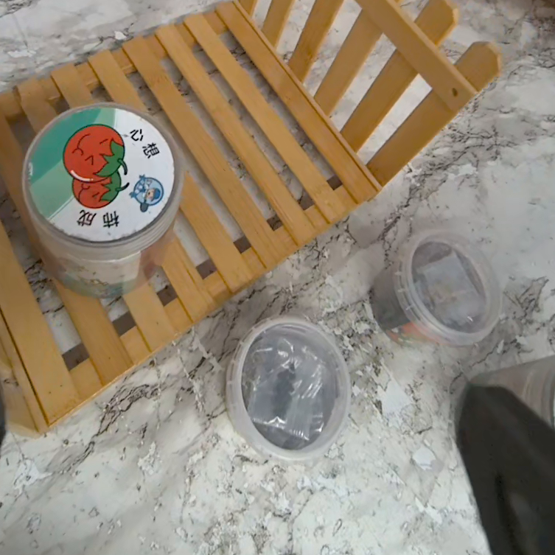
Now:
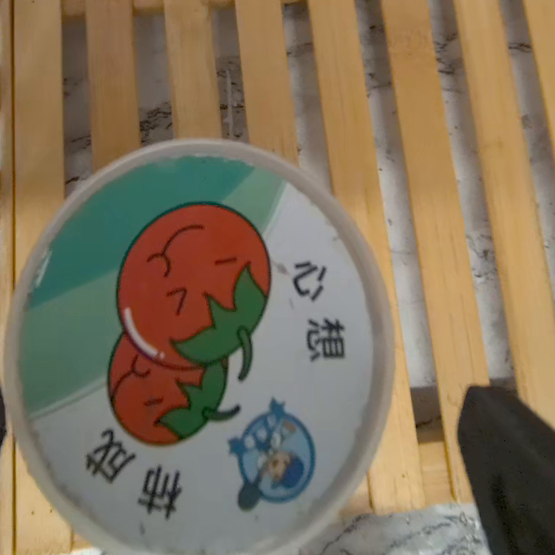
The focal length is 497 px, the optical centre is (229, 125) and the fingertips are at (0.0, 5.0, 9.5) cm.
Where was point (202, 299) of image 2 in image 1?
[100, 156]
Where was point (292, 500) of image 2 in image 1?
[160, 202]
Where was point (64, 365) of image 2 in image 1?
[54, 197]
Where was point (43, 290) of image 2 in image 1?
[34, 176]
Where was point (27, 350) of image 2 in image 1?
[35, 198]
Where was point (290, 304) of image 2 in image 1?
[133, 144]
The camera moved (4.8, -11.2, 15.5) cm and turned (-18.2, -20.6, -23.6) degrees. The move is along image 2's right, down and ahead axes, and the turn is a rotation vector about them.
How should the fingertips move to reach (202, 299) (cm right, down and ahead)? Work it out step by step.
In image 1: (100, 156)
Lens distortion: small
With the camera's turn undone = (100, 156) rotated by (18.2, 20.6, 23.6) degrees = (308, -19)
Disparity in y = -19 - 299 = -318 px
Pixels from centre = -19 - 125 = -144 px
Depth = (focal length · move down - pixels from centre · move ahead) / disparity = (497 · (-11.2) - (-144) · 15.5) / (-318) = (-5566.4 - (-2232)) / (-318) = -3334.4 / (-318) = 10.5 cm
Right of the camera ≈ -0.6 cm
Down from the camera ≈ 3.4 cm
From the fingertips = (right, down, depth) - fingertips = (-0.6, 3.4, 10.5) - (0.0, 5.0, 9.5) = (-0.6, -1.6, 1.0) cm
Would closing now pinch that exact spot? no
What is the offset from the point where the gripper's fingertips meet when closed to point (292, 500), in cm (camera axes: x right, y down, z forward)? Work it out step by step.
In image 1: (160, 202)
Lens distortion: small
With the camera's turn undone = (160, 202) rotated by (18.2, 20.6, 23.6) degrees = (345, 48)
Disparity in y = 48 - 500 = -452 px
Pixels from centre = 48 - 125 = -77 px
Depth = (focal length · move down - pixels from centre · move ahead) / disparity = (497 · (-11.2) - (-77) · 15.5) / (-452) = (-5566.4 - (-1193.5)) / (-452) = -4372.9 / (-452) = 9.7 cm
Right of the camera ≈ 1.2 cm
Down from the camera ≈ 6.9 cm
From the fingertips = (right, down, depth) - fingertips = (1.2, 6.9, 9.7) - (0.0, 5.0, 9.5) = (1.2, 1.9, 0.2) cm
Would closing now pinch that exact spot? maybe
